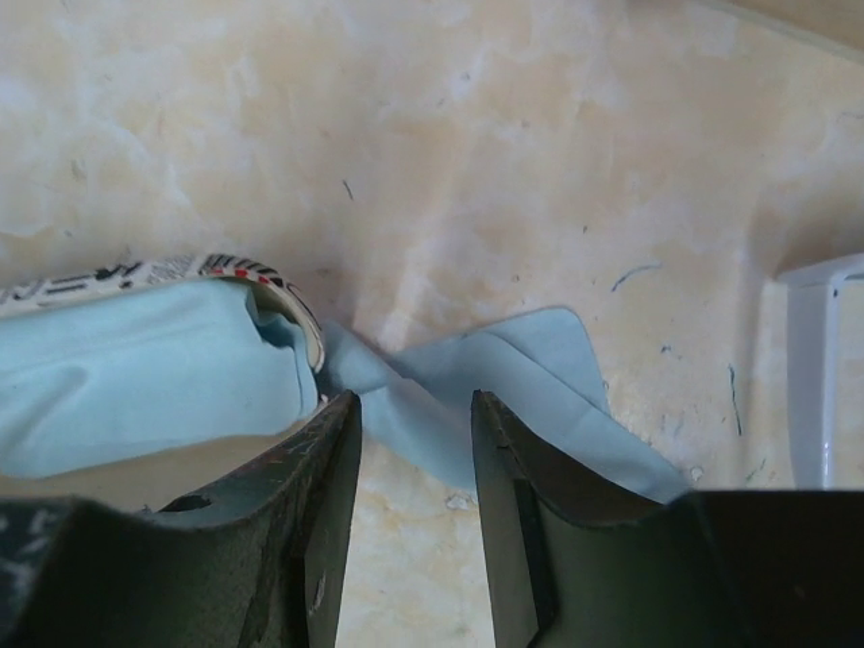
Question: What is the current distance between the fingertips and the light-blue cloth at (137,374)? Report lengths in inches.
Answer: approx. 4.2 in

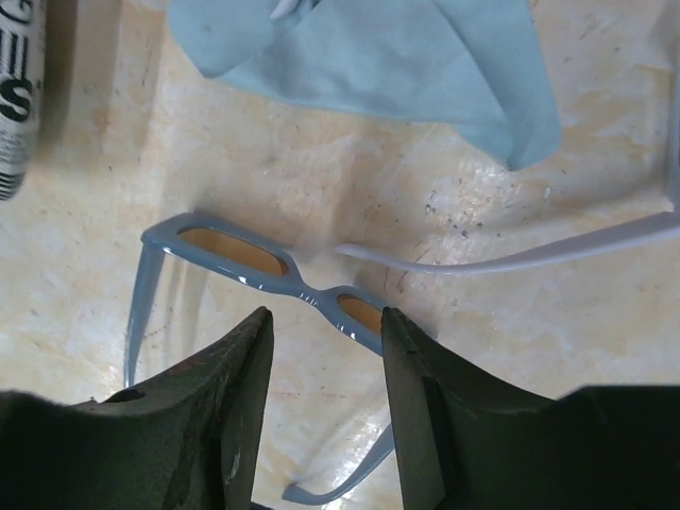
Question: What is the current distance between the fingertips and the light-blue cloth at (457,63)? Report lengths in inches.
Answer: approx. 4.3 in

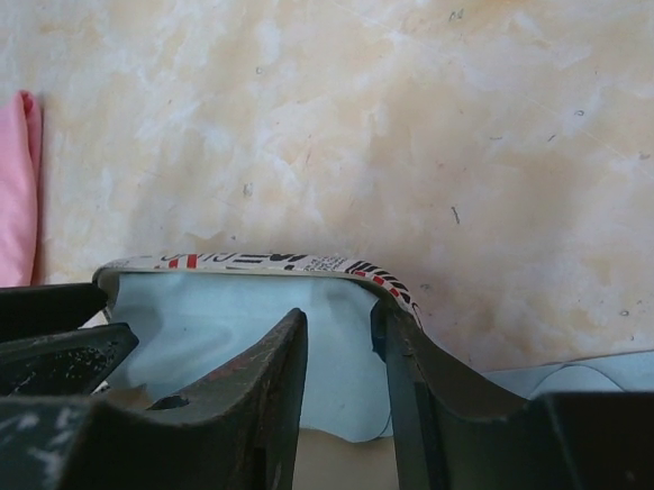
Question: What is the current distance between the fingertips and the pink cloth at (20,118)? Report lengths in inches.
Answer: approx. 11.3 in

